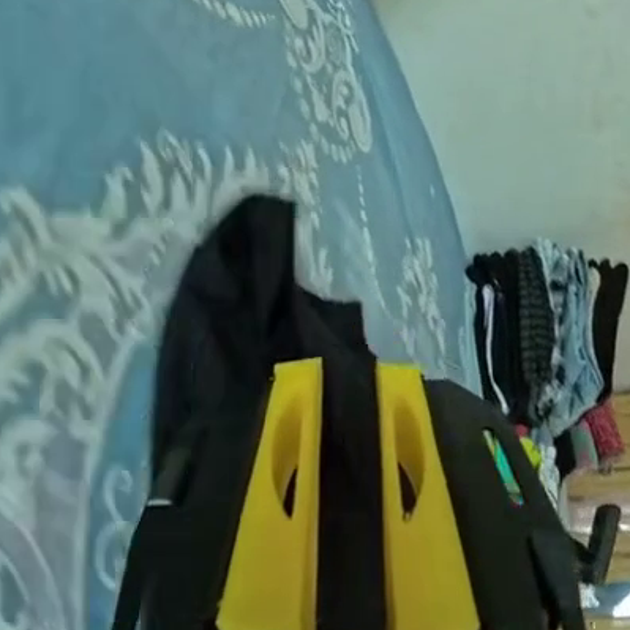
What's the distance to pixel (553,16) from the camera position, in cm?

Approx. 81.4 cm.

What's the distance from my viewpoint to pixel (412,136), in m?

Approx. 0.989 m.

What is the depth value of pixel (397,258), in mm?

Approx. 755 mm.

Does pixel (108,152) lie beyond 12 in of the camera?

No.

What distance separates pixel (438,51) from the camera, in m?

Approx. 0.954 m.

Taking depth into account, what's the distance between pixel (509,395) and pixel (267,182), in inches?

Approx. 41.1 in.

